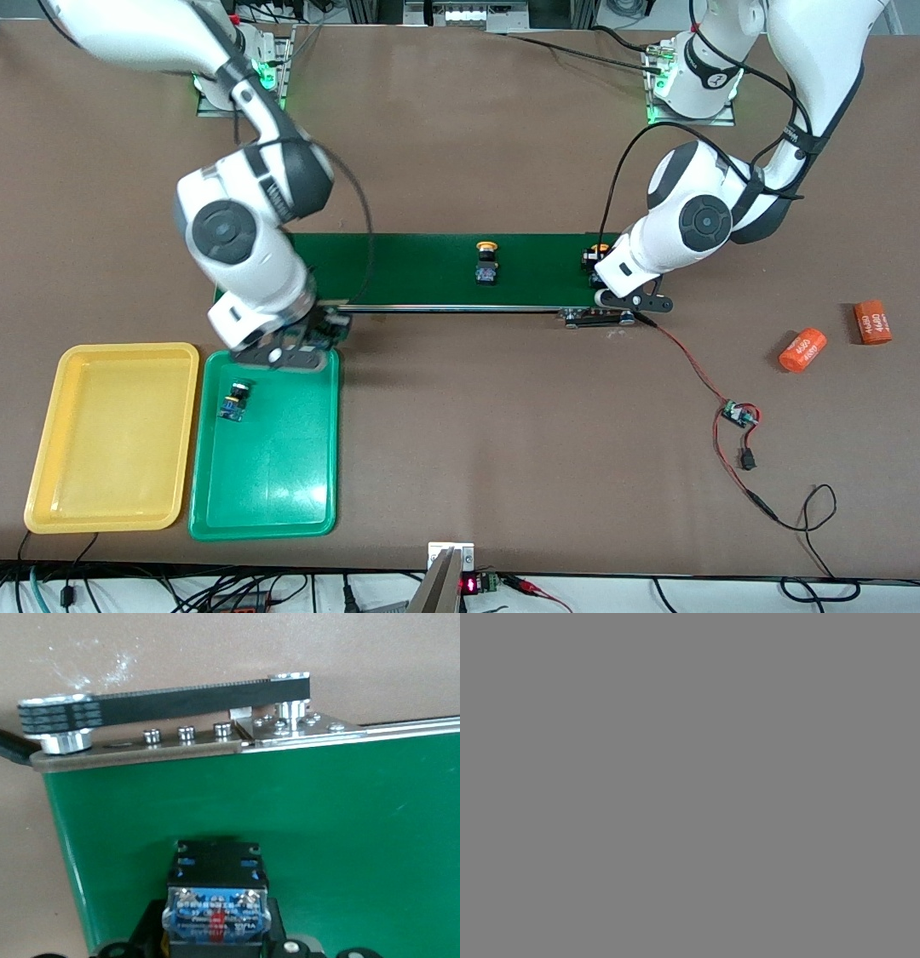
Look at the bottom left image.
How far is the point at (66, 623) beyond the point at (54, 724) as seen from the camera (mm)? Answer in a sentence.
It's 46 millimeters farther away.
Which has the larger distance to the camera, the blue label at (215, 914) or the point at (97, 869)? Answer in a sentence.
That would be the point at (97, 869).
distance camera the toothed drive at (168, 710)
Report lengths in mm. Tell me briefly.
Roughly 151 millimeters.
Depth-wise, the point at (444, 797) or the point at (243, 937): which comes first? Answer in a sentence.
The point at (243, 937) is the nearer one.
